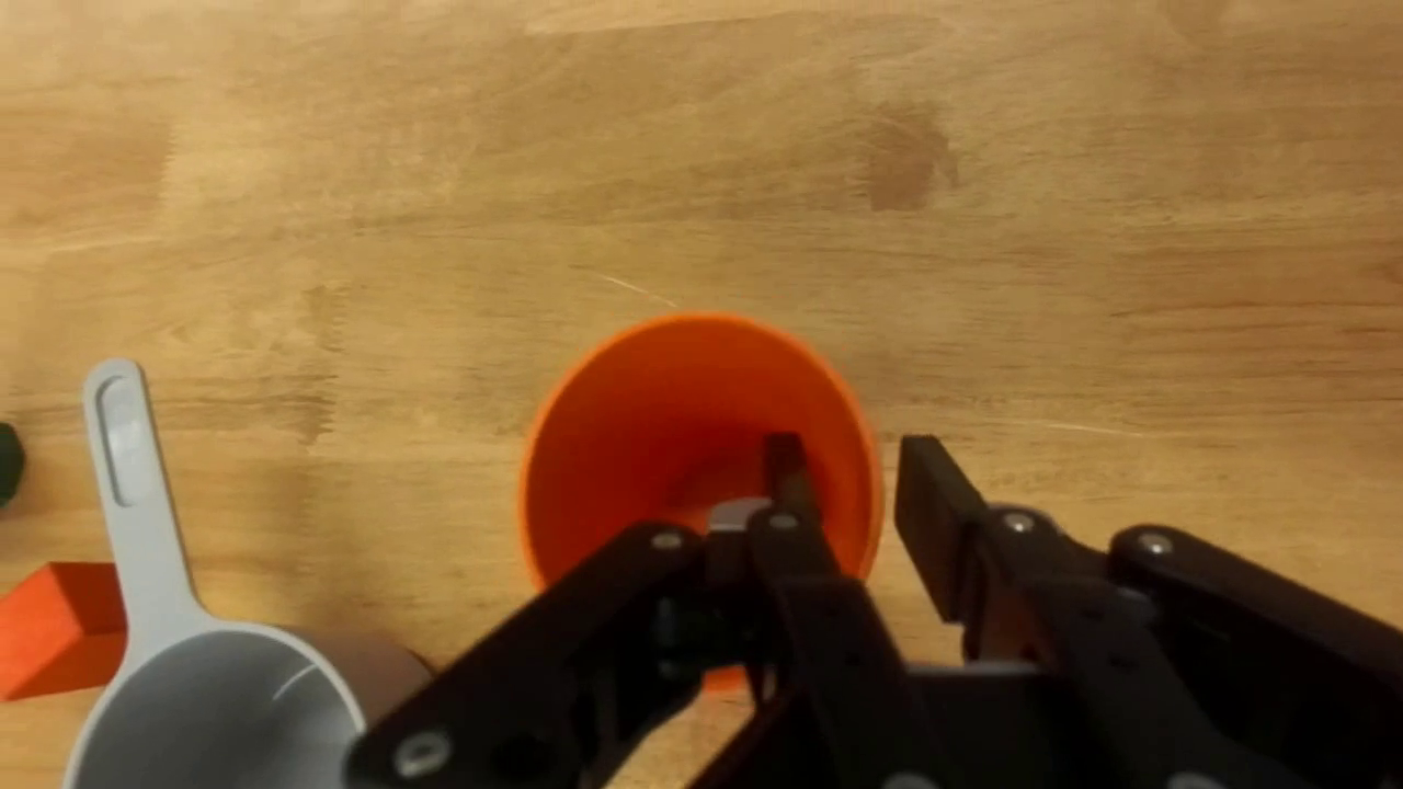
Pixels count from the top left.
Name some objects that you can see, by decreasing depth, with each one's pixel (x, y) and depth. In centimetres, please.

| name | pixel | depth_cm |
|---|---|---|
| dark green object | [12, 458] | 29.1 |
| orange block | [63, 629] | 24.0 |
| gray measuring cup | [196, 699] | 22.9 |

